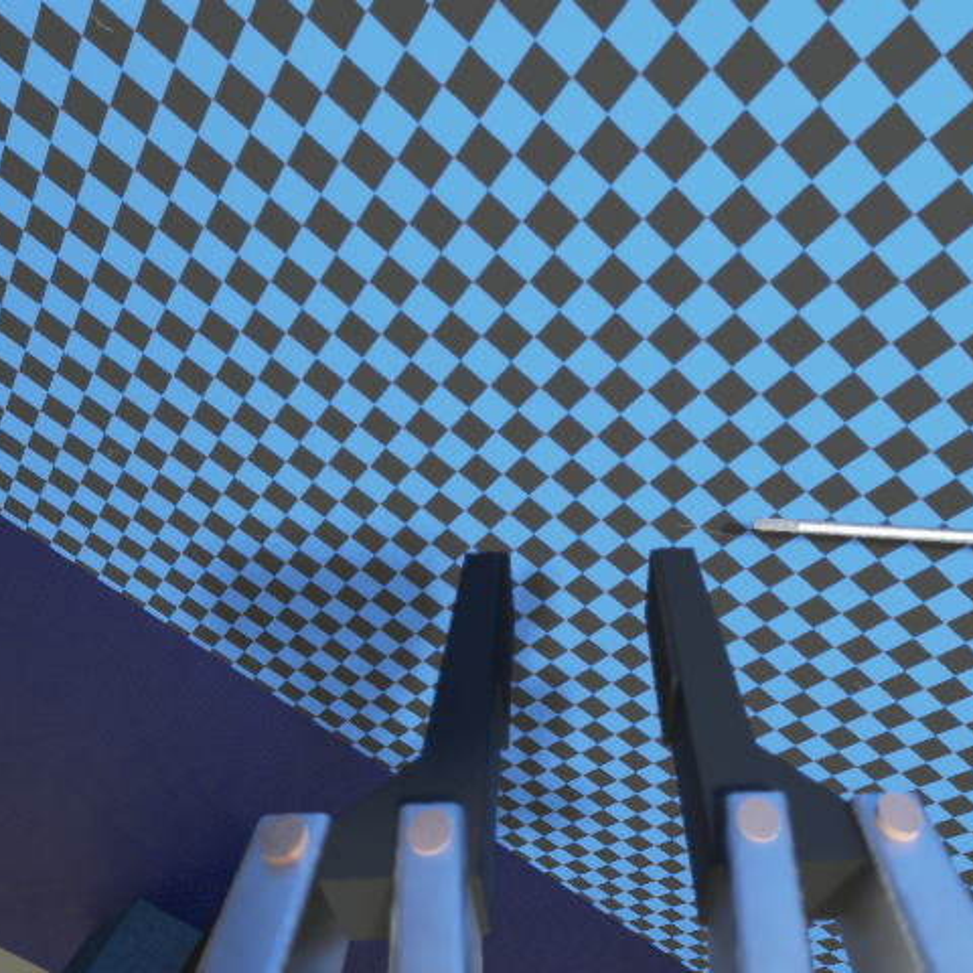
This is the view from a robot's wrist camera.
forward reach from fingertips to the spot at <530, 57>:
7 centimeters.
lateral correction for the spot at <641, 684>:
Right.
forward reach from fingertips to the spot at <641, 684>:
6 centimeters.
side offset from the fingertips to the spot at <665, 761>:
Right by 3 centimeters.
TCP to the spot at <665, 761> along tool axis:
5 centimeters.
